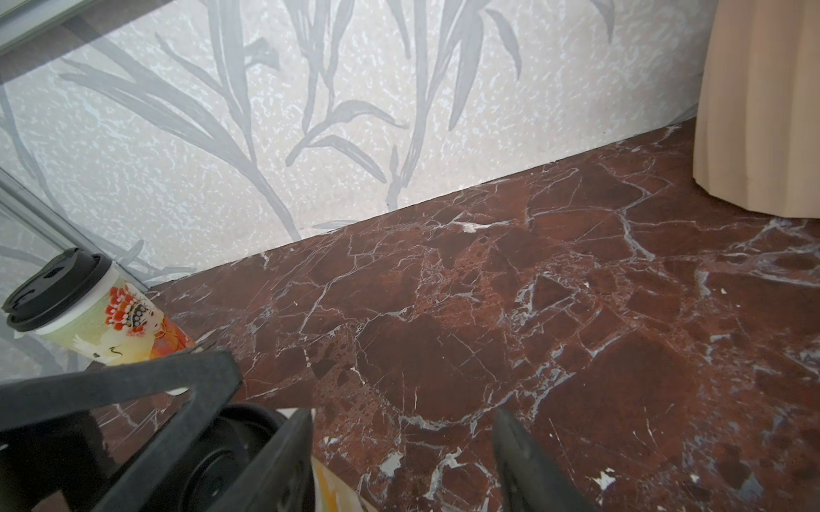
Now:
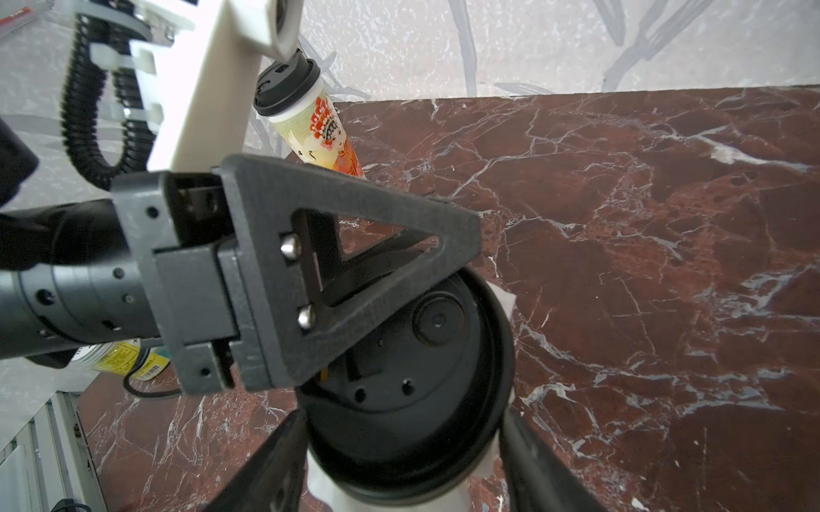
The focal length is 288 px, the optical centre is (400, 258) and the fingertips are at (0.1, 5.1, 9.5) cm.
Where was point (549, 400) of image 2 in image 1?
[447, 477]
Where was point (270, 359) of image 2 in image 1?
out of view
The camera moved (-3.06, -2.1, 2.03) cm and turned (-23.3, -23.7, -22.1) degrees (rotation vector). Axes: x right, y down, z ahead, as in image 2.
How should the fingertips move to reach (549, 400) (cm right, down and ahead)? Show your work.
Match in image 1: (447, 477)
Lens distortion: small, but non-square pixels can throw off triangulation
Depth by eye ≈ 23.3 cm
Right of the camera ≈ 12.1 cm
Down from the camera ≈ 10.7 cm
Offset = (right, down, depth) - fingertips = (12.1, 10.7, 23.3) - (0.1, 5.1, 9.5) = (12.0, 5.6, 13.8) cm
Between the fingers? no
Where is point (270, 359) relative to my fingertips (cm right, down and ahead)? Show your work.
Match in image 1: out of view, so can't triangulate
Depth by eye ≈ 8.3 cm
Right of the camera ≈ -3.8 cm
Down from the camera ≈ 2.7 cm
Offset = (right, down, depth) - fingertips = (-3.8, 2.7, 8.3) - (0.1, 5.1, 9.5) = (-3.9, -2.4, -1.2) cm
Between the fingers? no
